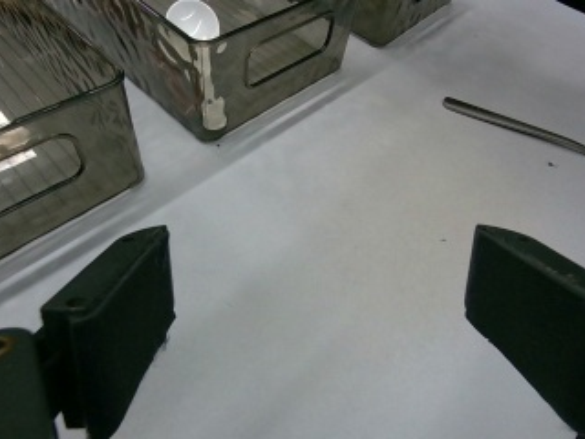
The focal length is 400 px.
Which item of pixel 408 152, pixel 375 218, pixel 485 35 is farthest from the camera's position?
pixel 485 35

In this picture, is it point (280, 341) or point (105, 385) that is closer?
point (105, 385)

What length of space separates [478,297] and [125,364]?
0.255 feet

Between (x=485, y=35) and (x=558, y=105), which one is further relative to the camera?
(x=485, y=35)

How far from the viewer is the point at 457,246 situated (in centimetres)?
25.2

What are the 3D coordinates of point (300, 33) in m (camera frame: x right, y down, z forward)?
(0.007, -0.166, 0.355)

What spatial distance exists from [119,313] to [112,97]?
153 mm

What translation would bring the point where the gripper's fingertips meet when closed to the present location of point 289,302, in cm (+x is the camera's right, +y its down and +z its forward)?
(-1.0, 3.8, 10.3)

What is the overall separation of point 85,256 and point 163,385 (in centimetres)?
8.4

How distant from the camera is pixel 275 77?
0.277m

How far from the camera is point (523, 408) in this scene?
20.0cm

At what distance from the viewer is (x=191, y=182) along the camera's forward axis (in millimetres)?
255

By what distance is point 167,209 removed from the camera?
240 mm

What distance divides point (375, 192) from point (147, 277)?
0.681 ft

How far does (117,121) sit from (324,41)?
0.555ft

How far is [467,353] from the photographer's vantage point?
8.37 inches

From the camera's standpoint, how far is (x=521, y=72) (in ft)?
1.236

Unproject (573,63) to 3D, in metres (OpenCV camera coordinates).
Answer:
(0.282, -0.157, 0.398)

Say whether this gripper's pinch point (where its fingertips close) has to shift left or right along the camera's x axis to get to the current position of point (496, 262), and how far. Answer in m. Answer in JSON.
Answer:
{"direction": "right", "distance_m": 0.036}

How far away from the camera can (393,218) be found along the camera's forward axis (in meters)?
0.258

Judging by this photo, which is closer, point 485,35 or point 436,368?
point 436,368

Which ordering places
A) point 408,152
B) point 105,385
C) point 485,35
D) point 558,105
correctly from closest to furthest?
point 105,385, point 408,152, point 558,105, point 485,35

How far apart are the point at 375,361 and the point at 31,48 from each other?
0.322 metres

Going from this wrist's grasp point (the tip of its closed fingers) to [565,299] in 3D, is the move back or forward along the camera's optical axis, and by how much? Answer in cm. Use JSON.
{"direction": "back", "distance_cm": 4.4}

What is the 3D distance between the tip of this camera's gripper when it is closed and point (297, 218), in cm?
13.6

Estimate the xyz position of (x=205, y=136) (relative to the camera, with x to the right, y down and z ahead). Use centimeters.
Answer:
(-5.9, -5.6, 26.8)

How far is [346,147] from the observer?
29.0 centimetres
